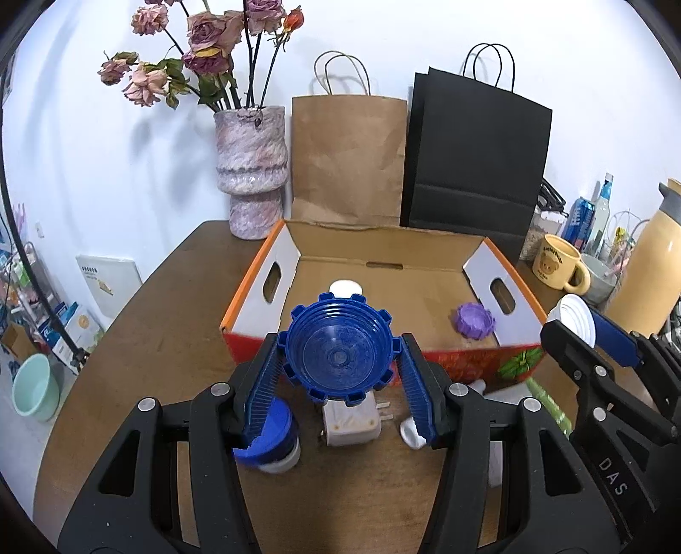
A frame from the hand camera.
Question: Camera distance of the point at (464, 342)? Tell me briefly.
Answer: I'd say 28.3 centimeters.

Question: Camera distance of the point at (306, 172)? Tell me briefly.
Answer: I'd say 44.8 centimeters.

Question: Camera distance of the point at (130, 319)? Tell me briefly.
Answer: I'd say 27.5 centimeters.

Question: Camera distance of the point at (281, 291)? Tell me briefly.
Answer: I'd say 31.7 centimeters.

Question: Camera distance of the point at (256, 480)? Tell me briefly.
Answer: I'd say 15.1 centimeters.

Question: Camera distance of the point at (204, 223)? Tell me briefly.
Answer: I'd say 52.1 centimeters.

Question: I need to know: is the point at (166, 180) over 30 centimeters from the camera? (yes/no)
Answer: Yes.

